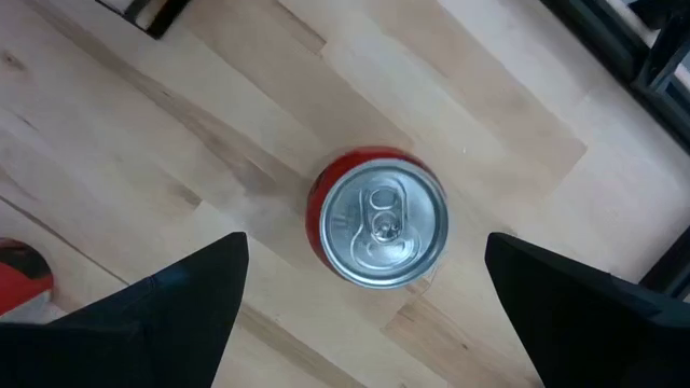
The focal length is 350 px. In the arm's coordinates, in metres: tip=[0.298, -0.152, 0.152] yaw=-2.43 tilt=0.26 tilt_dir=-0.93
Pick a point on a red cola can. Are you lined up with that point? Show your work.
Red cola can: pixel (377, 209)
Going straight down, the gripper lands at: (367, 228)
Error right in the image: about 0.005 m
Error up in the image: about 0.007 m
Image right, in the arm's axes = (cos(yaw), sin(yaw)) = (cos(-2.43), sin(-2.43)) = (-0.757, -0.653)
Image up, in the arm's axes = (-sin(yaw), cos(yaw)) = (0.653, -0.757)
Move = error right * image right + error up * image up = 0.005 * (-0.757, -0.653) + 0.007 * (0.653, -0.757) = (0.001, -0.009) m
Goal = tip + move = (0.298, -0.152) + (0.001, -0.009) = (0.299, -0.161) m
Length of the move = sqrt(0.001^2 + (-0.009)^2) = 0.009 m
Lined up (within 0.02 m)? 0.009 < 0.02, so yes
